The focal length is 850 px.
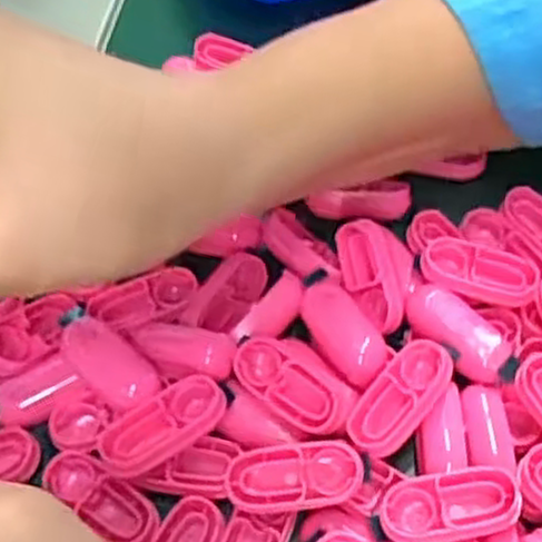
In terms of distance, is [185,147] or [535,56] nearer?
[185,147]

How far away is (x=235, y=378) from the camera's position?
236mm

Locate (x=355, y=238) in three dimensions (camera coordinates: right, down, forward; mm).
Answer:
(25, -10, 251)

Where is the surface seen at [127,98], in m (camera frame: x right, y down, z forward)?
(-0.031, -0.038, 0.188)

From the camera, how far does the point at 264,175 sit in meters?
0.208

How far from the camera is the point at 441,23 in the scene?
8.87 inches

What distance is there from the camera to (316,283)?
249mm

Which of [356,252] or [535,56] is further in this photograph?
[356,252]

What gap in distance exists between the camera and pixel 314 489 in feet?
0.709

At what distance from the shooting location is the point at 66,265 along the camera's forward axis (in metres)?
0.181

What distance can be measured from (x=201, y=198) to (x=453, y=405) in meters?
0.091

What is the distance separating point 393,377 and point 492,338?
3.0 centimetres

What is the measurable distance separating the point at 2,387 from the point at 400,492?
112 millimetres

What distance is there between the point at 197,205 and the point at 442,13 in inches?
3.49

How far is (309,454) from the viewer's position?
0.218m

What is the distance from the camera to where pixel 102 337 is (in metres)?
0.244

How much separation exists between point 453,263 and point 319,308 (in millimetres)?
44

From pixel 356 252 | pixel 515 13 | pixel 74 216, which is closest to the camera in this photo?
pixel 74 216

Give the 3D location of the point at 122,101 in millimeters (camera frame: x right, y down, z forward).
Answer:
(-32, -37, 186)

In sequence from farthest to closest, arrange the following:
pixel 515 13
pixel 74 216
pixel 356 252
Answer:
pixel 356 252 → pixel 515 13 → pixel 74 216

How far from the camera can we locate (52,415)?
24.3 centimetres

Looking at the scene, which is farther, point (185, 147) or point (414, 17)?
point (414, 17)
